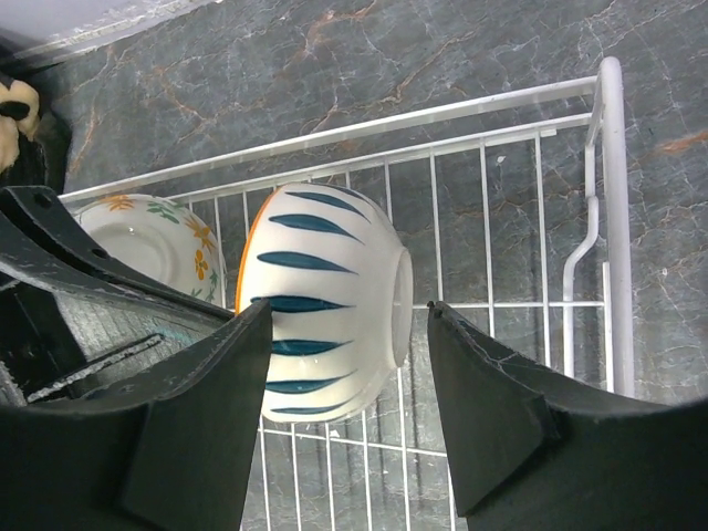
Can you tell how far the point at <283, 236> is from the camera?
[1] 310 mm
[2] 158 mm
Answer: 2
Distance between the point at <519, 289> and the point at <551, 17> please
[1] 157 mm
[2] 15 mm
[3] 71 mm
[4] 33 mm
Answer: 1
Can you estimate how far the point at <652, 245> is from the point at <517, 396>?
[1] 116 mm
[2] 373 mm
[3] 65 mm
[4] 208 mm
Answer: 4
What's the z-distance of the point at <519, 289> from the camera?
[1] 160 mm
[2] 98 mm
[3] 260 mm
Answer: 3
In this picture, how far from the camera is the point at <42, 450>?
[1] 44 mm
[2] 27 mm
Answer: 1
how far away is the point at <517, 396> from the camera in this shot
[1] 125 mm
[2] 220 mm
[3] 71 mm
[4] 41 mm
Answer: 3
